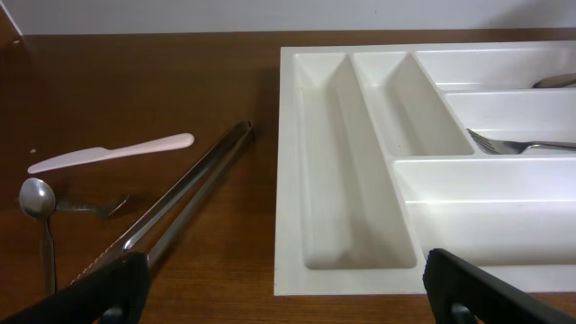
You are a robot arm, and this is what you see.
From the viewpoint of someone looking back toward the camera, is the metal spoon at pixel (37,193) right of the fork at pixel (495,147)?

yes

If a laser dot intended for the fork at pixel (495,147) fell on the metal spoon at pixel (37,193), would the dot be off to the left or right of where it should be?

left

